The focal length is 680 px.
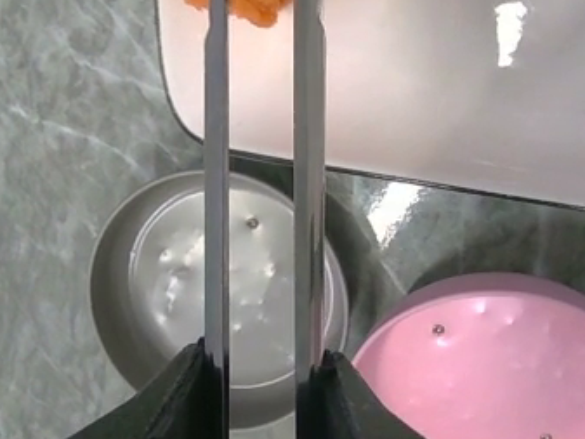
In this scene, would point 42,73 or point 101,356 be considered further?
point 101,356

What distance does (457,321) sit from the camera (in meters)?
0.25

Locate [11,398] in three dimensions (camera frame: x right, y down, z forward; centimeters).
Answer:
(-17.2, 10.9, 40.7)

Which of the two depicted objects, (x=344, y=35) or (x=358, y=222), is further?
(x=358, y=222)

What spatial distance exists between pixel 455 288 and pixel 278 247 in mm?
85

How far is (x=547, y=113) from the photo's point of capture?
21.6 cm

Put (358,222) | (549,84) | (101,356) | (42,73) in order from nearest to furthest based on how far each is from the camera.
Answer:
(549,84) → (358,222) → (42,73) → (101,356)

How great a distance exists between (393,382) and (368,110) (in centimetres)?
10.8

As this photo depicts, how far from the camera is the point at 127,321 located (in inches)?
11.92

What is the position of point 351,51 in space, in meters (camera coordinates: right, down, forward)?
(0.020, -0.057, 0.238)

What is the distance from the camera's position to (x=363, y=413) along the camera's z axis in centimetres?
10.2

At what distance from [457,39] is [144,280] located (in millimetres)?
167

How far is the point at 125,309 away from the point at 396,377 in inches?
4.87

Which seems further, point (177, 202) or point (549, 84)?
point (177, 202)

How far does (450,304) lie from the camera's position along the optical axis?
0.803 feet

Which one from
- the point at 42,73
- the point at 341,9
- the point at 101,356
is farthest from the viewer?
the point at 101,356

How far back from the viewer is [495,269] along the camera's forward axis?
254mm

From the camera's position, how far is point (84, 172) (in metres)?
0.33

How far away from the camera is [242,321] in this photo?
300 millimetres

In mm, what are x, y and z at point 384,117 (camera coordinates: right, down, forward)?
(31, -34, 235)

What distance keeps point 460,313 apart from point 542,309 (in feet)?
0.09

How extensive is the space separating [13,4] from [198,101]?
12.1cm

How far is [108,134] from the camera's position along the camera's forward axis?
31.2 centimetres
